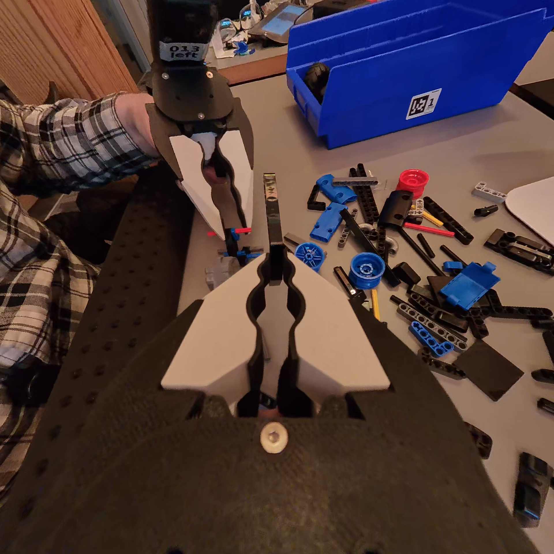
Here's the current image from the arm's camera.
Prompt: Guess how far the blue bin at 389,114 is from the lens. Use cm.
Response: Approximately 32.6 centimeters.

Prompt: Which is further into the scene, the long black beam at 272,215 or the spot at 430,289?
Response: Probably the spot at 430,289.

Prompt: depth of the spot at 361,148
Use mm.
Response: About 345 millimeters from the camera.

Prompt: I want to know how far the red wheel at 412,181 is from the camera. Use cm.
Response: I'd estimate 27.3 centimeters.

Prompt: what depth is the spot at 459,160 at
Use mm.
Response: That's 299 millimeters.

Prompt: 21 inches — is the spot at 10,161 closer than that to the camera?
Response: Yes.

